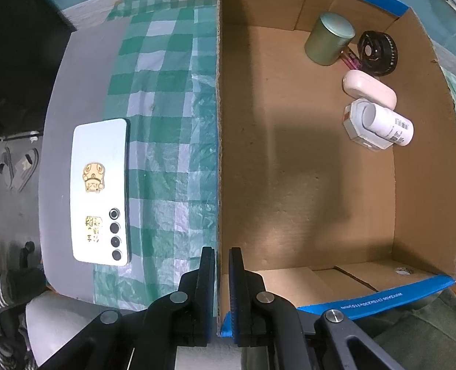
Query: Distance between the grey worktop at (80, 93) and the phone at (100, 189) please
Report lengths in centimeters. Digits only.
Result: 13.2
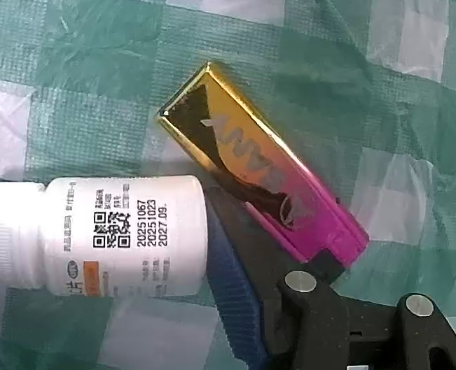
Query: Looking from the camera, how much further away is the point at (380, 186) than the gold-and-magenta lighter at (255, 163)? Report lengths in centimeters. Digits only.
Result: 2.2
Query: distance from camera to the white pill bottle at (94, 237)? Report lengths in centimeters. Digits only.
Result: 10.1
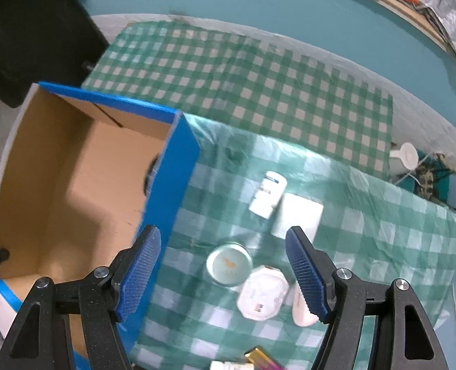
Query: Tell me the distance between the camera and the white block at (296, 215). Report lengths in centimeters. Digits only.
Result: 23.1
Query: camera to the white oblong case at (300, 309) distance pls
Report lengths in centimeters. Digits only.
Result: 21.4
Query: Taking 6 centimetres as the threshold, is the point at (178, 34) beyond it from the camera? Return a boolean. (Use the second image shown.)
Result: true
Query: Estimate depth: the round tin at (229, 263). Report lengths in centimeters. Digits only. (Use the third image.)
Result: 19.3
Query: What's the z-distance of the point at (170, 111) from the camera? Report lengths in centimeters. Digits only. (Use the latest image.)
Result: 16.3
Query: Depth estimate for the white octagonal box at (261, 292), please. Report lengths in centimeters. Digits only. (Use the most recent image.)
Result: 22.6
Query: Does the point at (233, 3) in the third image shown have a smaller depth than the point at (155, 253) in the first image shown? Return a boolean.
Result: false
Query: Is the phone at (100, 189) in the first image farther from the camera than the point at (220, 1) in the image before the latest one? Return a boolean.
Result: true
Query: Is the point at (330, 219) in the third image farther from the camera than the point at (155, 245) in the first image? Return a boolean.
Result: true
